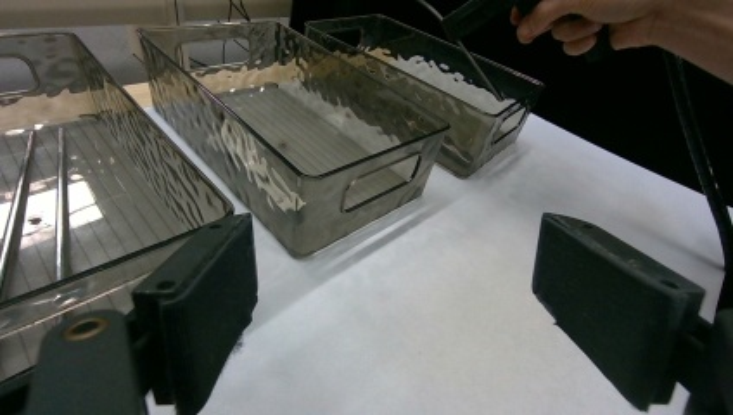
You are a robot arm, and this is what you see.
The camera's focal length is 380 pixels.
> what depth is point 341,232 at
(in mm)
289 mm.
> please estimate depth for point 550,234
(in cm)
8.7 cm.
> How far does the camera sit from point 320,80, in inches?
16.2 in.
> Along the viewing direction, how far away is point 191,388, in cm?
6.8 cm.
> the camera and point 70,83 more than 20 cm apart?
Yes.
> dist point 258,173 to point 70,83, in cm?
20.9 cm.
